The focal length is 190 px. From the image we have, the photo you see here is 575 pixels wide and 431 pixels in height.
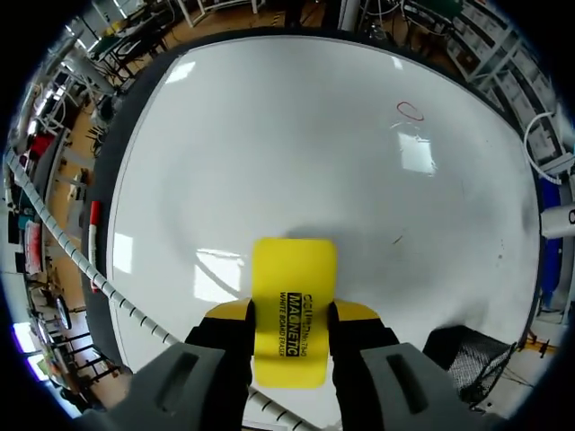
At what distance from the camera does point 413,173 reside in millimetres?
163

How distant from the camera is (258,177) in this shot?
16.6 centimetres

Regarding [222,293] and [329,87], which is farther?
[329,87]

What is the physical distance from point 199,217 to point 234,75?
18.9cm

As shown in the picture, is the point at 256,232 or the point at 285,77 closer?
the point at 256,232

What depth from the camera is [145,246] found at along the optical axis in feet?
0.530

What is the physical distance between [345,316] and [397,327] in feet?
0.378

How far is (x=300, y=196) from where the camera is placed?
0.163 metres

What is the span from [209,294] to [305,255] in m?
0.107

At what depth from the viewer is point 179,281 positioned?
0.512ft

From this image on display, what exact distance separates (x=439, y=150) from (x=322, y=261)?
0.204 metres

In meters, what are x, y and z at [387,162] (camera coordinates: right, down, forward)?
(0.095, -0.058, 0.165)

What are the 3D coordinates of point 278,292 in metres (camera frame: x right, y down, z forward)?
(-0.007, 0.041, 0.102)

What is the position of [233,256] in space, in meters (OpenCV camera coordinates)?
(-0.052, 0.032, 0.158)

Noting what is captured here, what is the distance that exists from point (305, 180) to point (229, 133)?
94 millimetres

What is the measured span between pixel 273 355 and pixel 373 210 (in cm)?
14.1

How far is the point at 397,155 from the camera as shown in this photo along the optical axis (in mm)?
166

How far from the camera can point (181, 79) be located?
0.193m

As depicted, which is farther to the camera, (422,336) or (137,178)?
(137,178)

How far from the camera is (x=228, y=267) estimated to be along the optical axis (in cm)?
15.7

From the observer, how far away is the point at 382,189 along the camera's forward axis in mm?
162
